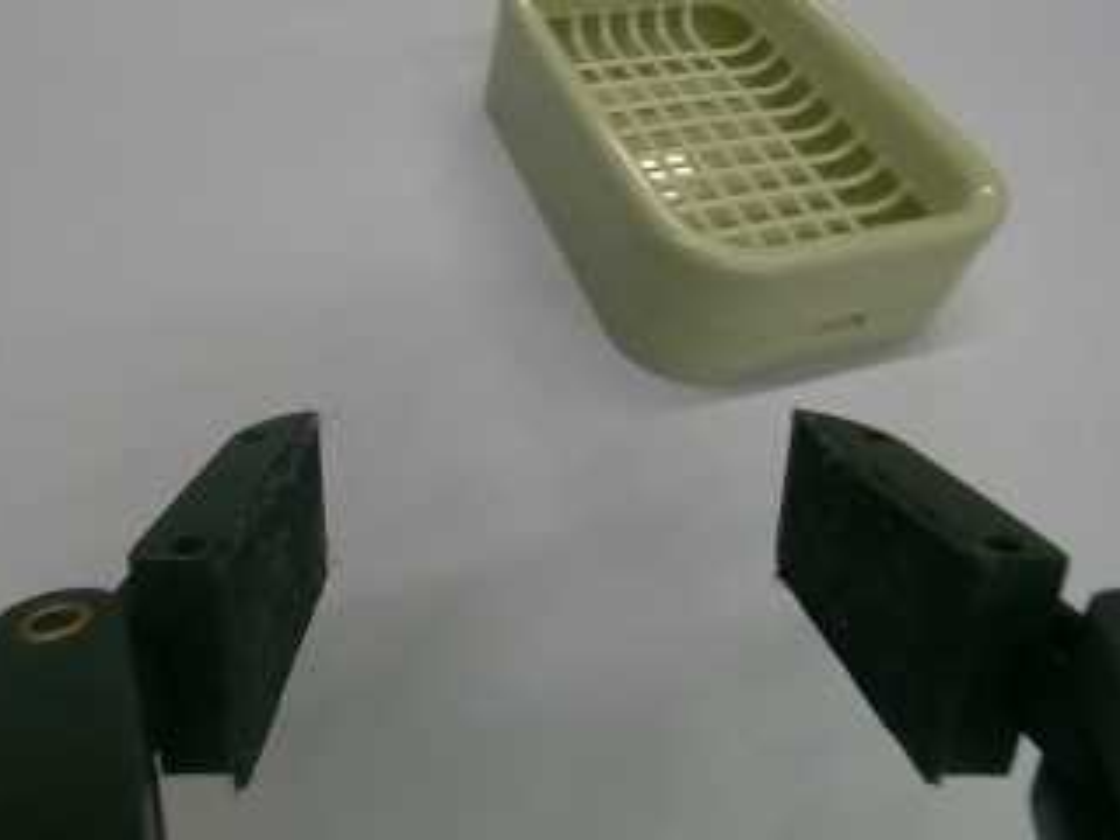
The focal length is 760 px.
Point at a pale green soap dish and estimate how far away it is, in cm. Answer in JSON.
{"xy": [775, 204], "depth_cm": 18.0}
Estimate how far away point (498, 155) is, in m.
0.206
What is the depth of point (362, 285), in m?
0.175
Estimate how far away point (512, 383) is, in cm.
16.2
